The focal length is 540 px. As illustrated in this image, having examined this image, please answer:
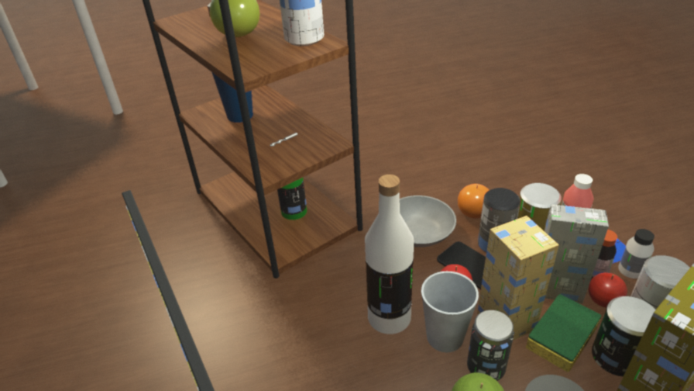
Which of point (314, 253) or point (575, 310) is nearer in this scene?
point (575, 310)

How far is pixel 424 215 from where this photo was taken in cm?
115.2

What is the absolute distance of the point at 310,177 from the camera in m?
1.293

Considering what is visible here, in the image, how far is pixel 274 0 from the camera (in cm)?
227.2

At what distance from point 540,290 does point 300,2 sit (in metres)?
0.583

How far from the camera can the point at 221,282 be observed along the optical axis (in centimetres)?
104.3

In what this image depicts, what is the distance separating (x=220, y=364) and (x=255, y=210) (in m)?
0.375

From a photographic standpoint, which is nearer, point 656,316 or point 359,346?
point 656,316

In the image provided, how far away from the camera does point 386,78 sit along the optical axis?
166.9 centimetres

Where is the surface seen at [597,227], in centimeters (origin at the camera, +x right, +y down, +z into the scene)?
(39.3, 5.0, 85.1)

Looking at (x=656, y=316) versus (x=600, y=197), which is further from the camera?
(x=600, y=197)

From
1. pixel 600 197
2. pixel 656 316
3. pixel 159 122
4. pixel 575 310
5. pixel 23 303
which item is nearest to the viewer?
pixel 656 316

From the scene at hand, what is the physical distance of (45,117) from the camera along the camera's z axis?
1586 millimetres

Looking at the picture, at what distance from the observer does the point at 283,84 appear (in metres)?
1.675

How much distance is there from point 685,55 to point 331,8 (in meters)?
1.254

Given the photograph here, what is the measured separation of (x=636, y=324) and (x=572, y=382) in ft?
0.437

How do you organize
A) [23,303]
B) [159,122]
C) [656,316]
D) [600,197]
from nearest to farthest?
[656,316]
[23,303]
[600,197]
[159,122]

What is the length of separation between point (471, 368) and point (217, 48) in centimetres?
66.1

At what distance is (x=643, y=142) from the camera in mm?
1336

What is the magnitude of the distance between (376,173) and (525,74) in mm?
665

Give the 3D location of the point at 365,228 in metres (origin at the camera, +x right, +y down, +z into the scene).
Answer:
(0.040, 0.069, 1.143)

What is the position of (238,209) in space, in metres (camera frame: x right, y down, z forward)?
(-0.239, 0.030, 1.190)

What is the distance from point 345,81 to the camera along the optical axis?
65.62 inches
